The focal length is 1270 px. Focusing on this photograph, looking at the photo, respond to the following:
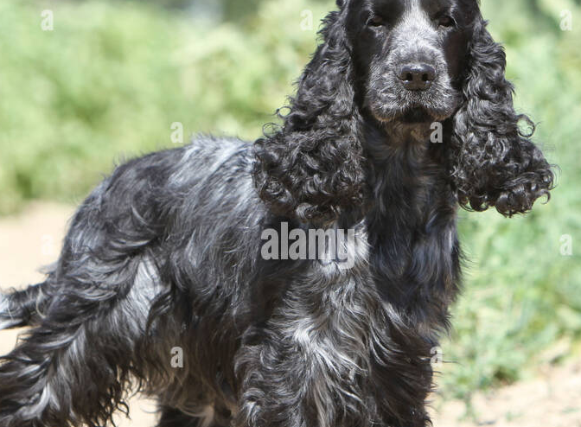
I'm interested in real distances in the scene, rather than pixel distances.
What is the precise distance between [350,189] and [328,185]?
8cm

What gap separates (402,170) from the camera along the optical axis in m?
4.46

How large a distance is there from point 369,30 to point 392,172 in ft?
1.63

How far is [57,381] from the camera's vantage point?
16.3ft

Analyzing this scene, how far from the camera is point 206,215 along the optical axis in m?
4.76

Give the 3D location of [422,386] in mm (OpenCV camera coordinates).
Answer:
(475, 624, 4528)

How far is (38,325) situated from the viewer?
5079mm

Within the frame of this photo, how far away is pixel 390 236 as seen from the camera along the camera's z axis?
4.40 metres

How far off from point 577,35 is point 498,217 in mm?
4312

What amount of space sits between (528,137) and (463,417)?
2.37 meters

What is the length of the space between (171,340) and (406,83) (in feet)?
4.59

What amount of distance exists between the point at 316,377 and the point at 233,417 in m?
0.40

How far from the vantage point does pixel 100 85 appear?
15878 millimetres

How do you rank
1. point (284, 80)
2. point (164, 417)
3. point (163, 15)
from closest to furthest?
point (164, 417) < point (284, 80) < point (163, 15)

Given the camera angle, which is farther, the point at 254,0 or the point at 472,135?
the point at 254,0

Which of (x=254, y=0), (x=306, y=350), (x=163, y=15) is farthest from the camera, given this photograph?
(x=254, y=0)

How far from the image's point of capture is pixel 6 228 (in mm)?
12959

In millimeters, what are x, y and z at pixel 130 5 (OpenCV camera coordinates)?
(-2571, -3346, 20685)

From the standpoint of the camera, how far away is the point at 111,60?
1668 cm

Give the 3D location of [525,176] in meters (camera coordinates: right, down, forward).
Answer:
(0.85, -0.13, 4.57)

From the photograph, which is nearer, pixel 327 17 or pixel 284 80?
pixel 327 17

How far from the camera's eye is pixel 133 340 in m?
4.87

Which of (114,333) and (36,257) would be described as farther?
(36,257)
